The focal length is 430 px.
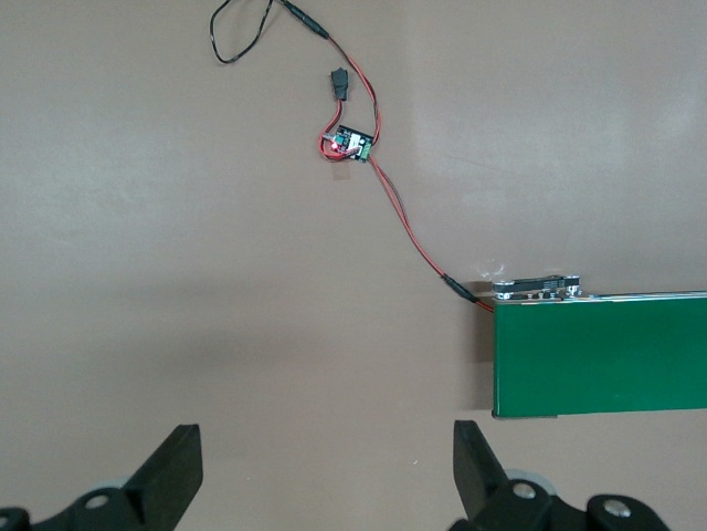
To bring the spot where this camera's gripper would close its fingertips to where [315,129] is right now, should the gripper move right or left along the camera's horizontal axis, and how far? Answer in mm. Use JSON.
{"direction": "left", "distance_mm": 45}

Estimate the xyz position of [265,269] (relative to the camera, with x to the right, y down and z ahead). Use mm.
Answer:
(-126, -1, 594)

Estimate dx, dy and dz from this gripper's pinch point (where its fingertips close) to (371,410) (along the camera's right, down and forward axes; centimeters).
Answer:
(3.2, 14.2, 45.7)

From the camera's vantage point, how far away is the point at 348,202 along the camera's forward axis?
22.91 inches

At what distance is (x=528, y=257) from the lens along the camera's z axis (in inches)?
23.32

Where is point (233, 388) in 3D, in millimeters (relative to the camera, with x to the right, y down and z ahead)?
(-178, 171, 616)

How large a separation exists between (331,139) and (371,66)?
108 mm

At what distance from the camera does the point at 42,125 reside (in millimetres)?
566

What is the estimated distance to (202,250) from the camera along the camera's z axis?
590 mm

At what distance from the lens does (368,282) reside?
59.7cm

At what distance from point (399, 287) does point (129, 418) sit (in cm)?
43.8

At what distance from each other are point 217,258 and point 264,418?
9.53 inches

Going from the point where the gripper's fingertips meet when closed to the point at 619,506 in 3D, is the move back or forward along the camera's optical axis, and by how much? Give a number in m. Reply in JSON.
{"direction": "back", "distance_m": 0.069}

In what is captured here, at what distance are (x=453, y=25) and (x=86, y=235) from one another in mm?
566

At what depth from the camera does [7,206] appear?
580mm

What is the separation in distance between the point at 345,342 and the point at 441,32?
433 mm

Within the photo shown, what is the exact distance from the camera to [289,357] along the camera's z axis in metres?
0.611

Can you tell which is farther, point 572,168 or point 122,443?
point 122,443

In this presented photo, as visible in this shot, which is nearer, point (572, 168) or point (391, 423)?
point (572, 168)

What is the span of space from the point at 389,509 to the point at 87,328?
0.516 m

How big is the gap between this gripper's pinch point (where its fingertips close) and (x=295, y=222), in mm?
446

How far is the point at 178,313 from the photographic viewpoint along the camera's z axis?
601 mm

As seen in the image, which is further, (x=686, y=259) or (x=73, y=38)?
(x=686, y=259)

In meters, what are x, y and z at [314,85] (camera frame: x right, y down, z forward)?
(-0.056, -0.242, 0.560)

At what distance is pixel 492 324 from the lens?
1.985 feet
